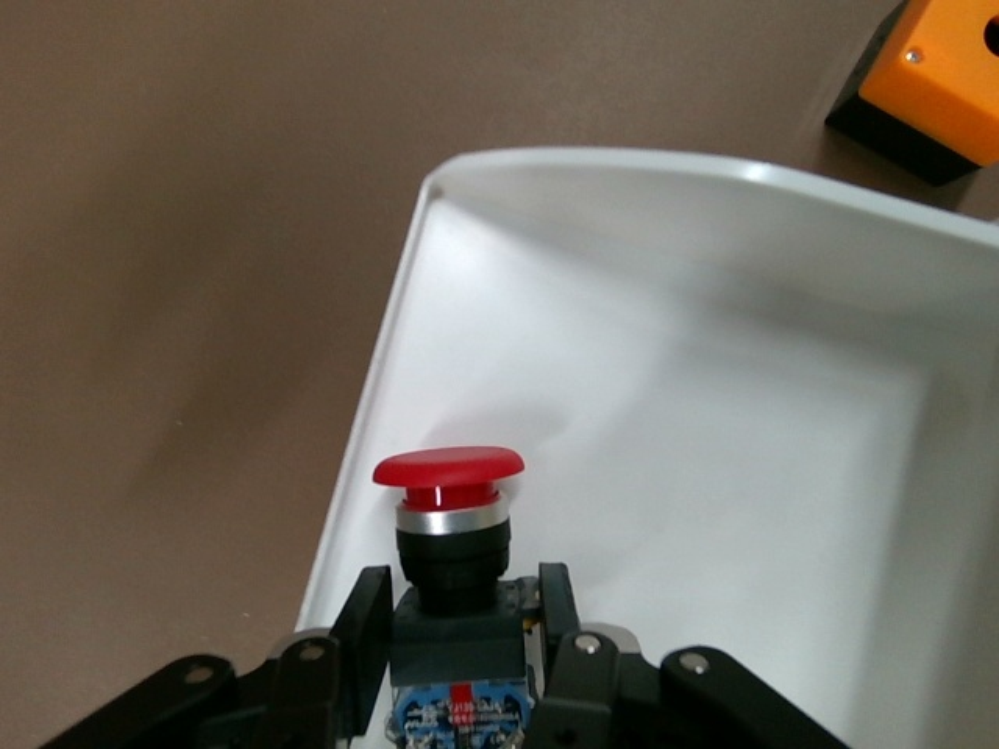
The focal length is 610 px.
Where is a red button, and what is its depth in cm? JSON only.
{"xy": [445, 476], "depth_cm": 14.5}
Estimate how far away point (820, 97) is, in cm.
34.1
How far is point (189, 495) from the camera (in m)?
0.326
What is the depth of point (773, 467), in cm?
18.2
